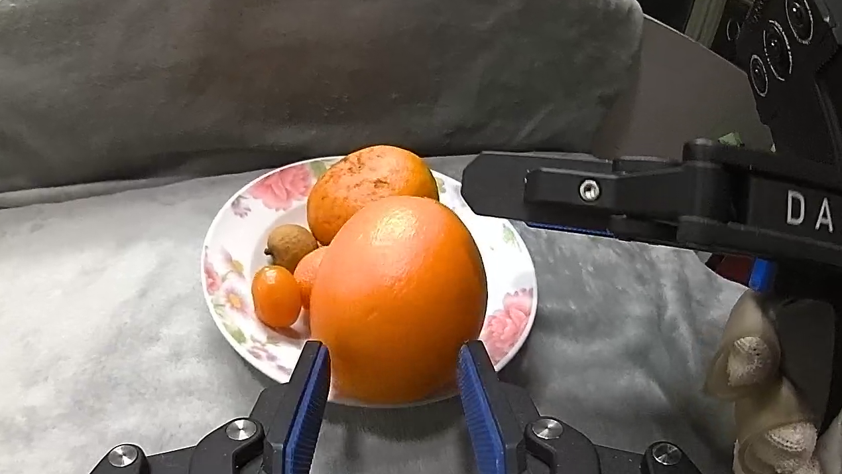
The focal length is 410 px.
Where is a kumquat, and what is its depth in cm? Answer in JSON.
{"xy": [275, 295], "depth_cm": 17.3}
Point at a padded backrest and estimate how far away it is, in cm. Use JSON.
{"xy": [270, 38], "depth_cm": 24.1}
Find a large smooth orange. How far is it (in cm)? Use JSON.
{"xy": [400, 297], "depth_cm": 12.1}
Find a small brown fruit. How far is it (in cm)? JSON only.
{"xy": [290, 247], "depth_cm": 21.1}
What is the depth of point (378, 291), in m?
0.122
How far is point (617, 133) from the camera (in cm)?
44.6
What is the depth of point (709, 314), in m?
0.246
